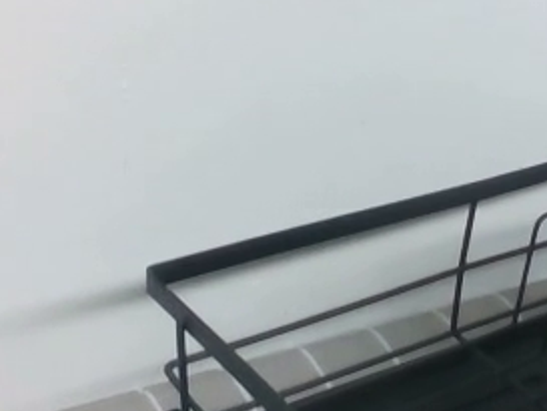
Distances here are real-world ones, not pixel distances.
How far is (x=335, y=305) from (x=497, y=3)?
0.19 m

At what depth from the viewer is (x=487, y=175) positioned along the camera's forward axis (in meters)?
0.69

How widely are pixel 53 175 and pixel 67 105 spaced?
0.04 m

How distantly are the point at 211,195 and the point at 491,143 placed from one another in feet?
0.56

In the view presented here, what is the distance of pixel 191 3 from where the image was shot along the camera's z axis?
1.766ft

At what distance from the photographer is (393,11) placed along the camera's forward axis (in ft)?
1.94

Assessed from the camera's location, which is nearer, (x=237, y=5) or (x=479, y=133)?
(x=237, y=5)

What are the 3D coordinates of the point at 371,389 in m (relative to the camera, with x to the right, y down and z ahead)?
(0.054, 0.102, 0.658)

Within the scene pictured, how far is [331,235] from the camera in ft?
1.91

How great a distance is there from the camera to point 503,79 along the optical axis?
65.3 cm

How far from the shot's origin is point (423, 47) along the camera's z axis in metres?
0.61

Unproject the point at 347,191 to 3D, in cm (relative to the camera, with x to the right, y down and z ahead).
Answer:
(3.9, -0.8, 64.4)

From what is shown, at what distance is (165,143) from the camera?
22.56 inches

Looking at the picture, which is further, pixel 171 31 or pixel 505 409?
pixel 505 409

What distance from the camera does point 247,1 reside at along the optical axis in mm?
550

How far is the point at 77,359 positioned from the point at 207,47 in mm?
180

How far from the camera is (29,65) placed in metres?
0.52

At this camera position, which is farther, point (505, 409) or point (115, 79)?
point (505, 409)

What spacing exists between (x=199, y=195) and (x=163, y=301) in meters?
0.09

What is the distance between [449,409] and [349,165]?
14.5 cm

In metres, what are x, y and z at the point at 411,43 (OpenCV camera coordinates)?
(0.069, -0.081, 0.608)
